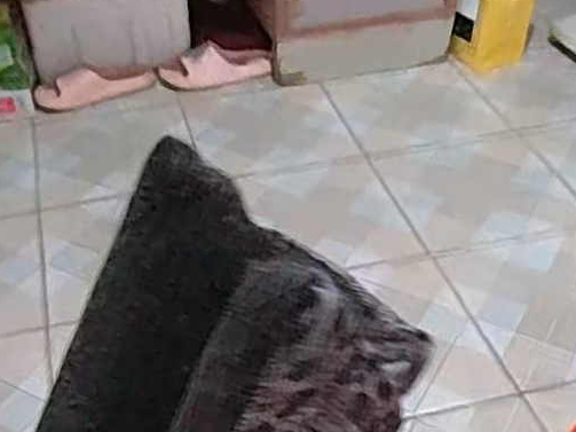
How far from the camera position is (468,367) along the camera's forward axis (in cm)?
101.9

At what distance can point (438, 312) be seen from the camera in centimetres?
108.5

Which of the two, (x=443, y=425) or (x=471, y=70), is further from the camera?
(x=471, y=70)

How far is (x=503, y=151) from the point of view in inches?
55.41

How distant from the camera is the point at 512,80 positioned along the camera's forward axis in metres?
1.574

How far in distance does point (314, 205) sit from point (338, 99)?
331 mm

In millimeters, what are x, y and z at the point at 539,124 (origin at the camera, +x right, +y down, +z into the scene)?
(453, -159, 1463)

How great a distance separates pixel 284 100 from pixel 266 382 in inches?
55.19

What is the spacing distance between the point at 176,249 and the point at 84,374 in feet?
0.191

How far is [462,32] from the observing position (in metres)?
1.620

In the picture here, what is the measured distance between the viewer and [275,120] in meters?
1.500

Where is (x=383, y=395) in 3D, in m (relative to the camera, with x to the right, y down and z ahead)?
(0.028, 0.053, 0.227)

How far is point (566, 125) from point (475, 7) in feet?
0.989

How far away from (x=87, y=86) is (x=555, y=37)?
94.4 centimetres

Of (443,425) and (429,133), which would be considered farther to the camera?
(429,133)

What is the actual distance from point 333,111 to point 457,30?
1.051 feet

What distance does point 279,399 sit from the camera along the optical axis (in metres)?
0.176

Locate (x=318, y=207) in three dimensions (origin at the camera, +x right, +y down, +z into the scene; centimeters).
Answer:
(4.9, -1.0, 128.5)

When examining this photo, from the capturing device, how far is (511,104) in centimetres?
151.1

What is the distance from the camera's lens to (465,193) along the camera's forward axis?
1.323m
